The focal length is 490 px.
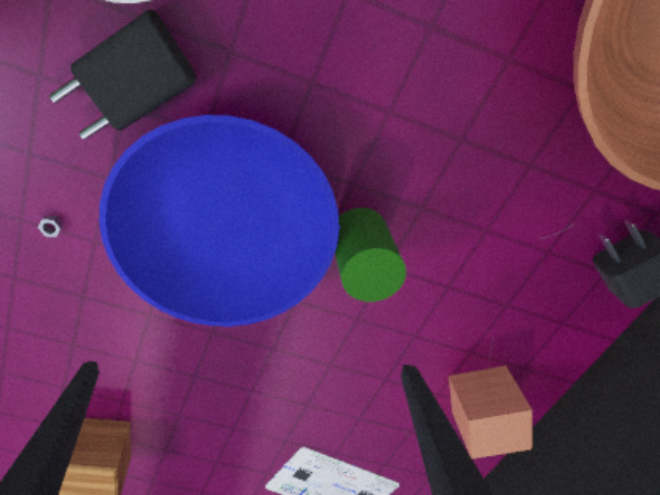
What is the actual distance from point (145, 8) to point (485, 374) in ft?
0.902

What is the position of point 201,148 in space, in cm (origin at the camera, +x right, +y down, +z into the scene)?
(-6.0, -4.6, 22.1)

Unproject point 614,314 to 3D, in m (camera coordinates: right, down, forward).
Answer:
(0.162, 0.038, 0.309)

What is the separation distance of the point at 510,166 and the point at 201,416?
0.785 ft

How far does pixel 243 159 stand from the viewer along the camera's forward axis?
8.98 inches

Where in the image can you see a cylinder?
[368,256]

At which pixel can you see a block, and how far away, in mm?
(491,411), 295 mm

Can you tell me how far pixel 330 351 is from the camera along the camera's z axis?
0.989ft

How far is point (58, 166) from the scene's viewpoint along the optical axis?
0.223 metres

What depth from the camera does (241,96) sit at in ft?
0.715

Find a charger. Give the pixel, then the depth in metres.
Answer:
[129,73], 0.190 metres

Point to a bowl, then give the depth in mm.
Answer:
(218, 221), 243 mm

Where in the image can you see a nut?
(48, 230)

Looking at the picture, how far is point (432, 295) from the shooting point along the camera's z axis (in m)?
0.288

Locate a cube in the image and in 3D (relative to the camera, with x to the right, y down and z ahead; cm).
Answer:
(98, 463), at (-14.1, 13.2, 28.4)

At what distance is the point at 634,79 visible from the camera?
0.766 ft

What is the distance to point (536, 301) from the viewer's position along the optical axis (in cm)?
29.8

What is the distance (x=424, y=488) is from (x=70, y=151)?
33.8 cm

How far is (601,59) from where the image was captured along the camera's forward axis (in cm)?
22.3
